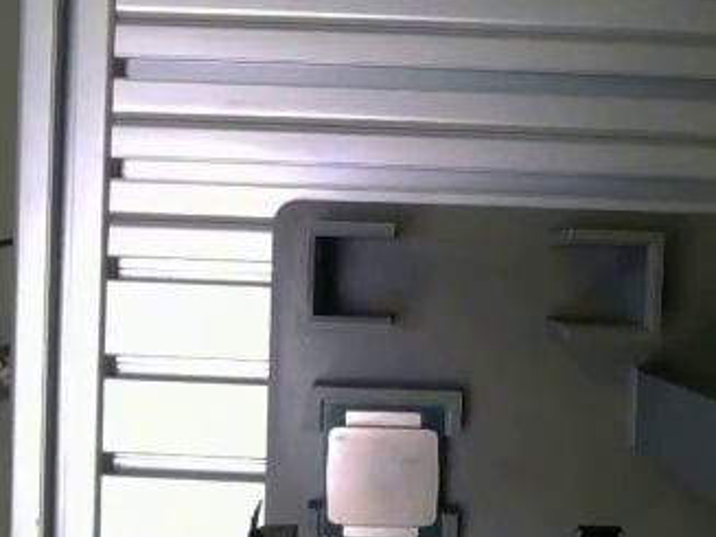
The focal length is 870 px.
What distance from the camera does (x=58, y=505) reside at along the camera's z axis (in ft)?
1.158

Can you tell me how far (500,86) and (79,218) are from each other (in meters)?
0.175

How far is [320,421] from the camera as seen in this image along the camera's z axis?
328 mm

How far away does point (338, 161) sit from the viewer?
0.345 m

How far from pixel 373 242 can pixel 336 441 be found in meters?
0.078

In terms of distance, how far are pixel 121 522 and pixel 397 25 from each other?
0.228 m

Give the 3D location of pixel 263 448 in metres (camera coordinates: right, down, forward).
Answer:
(-0.038, 0.072, 0.347)

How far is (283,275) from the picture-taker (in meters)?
0.340

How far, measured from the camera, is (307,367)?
0.339 metres

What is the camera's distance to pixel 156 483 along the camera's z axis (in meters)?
0.349

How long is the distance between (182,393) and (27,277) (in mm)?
78

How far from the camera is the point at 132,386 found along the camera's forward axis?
0.349 m

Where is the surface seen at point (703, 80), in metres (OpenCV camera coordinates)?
(0.136, -0.074, 0.340)

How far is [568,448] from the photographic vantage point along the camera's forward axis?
1.105 feet

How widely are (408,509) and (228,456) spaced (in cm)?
7.7

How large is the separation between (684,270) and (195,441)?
0.205m

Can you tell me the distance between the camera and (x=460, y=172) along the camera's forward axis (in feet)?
1.128

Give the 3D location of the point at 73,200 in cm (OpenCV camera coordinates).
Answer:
(-11.5, -2.7, 35.3)
